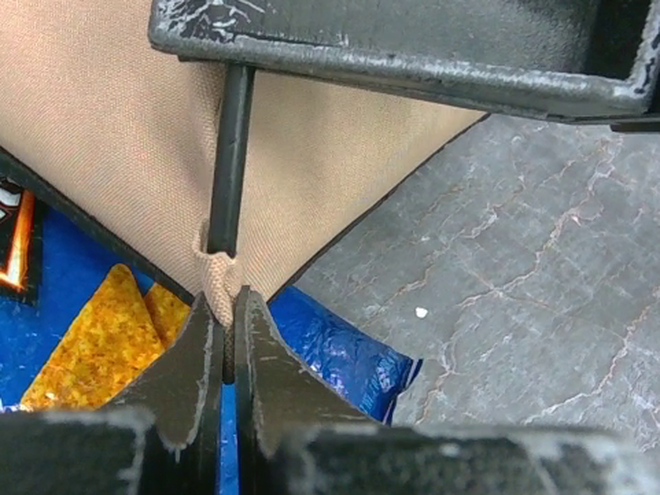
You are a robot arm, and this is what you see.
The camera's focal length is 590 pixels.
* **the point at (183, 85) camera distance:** 14.2 cm
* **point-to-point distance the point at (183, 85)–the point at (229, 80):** 3.5 cm
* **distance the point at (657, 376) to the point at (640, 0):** 33.6 cm
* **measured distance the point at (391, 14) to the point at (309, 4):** 1.4 cm
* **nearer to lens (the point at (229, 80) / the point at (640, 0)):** the point at (640, 0)
